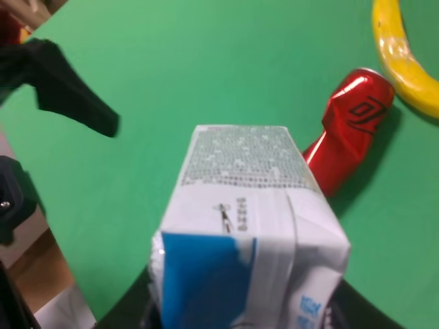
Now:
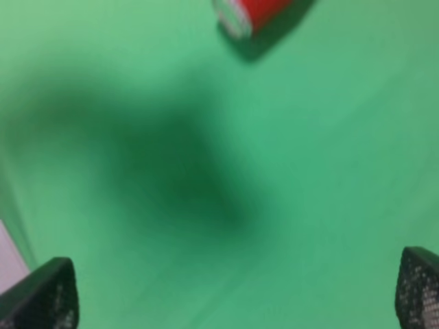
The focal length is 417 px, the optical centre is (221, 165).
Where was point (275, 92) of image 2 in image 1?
[362, 245]
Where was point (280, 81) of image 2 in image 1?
[365, 233]
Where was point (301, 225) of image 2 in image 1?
out of view
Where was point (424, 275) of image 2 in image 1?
on the gripper
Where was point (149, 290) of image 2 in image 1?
out of view
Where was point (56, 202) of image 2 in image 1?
out of view
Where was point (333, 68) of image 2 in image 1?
[418, 213]
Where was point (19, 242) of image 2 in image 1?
out of view
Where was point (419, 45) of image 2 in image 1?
out of view
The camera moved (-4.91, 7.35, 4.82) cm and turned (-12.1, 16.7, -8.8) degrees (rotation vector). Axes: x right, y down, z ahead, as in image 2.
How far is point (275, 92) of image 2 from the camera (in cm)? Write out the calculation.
Same point in image 1: (362, 245)
Lens distortion: small
Corrected for the turn = (362, 245) rotated by (12.1, -16.7, 8.8) degrees = (228, 164)
Disparity in y = 164 - 92 = 72 px
Pixels from centre = 164 - 165 = -1 px
Depth = (focal length * move down - pixels from centre * move ahead) / disparity = (417 * 7.35 - (-1) * 4.82) / 72 = (3064.95 - (-4.82)) / 72 = 3069.77 / 72 = 42.6 cm
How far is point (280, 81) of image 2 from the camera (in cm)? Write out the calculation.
Same point in image 1: (365, 233)
Lens distortion: small
Corrected for the turn = (365, 233) rotated by (12.1, -16.7, 8.8) degrees = (232, 154)
Disparity in y = 154 - 81 = 73 px
Pixels from centre = 154 - 165 = -11 px
Depth = (focal length * move down - pixels from centre * move ahead) / disparity = (417 * 7.35 - (-11) * 4.82) / 73 = (3064.95 - (-53.02)) / 73 = 3117.97 / 73 = 42.7 cm
